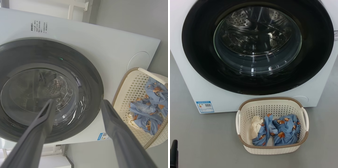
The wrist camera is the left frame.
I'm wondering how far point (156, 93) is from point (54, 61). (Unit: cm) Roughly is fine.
34
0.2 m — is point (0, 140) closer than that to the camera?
No.
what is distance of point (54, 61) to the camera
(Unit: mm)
361
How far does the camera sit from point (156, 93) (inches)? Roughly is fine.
15
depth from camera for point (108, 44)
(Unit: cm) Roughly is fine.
42
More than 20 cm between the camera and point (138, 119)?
Yes.
